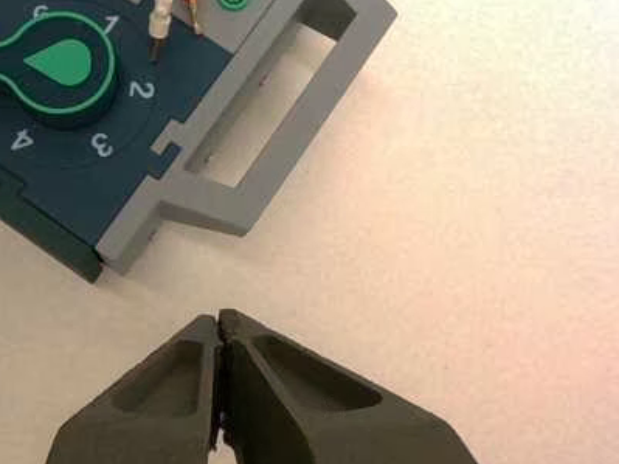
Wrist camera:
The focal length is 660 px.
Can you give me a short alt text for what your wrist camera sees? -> A robot gripper points toward a numbered control panel with a knob and a handle on a pale surface.
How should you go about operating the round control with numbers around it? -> Grip it gently on opposite sides and rotate it slowly until its pointer lines up with the number you want.
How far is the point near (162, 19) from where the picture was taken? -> 9.7 inches
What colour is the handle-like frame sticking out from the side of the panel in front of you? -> The handle-like frame is grey.
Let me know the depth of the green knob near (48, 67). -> 9.3 inches
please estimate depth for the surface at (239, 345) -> 4.6 inches
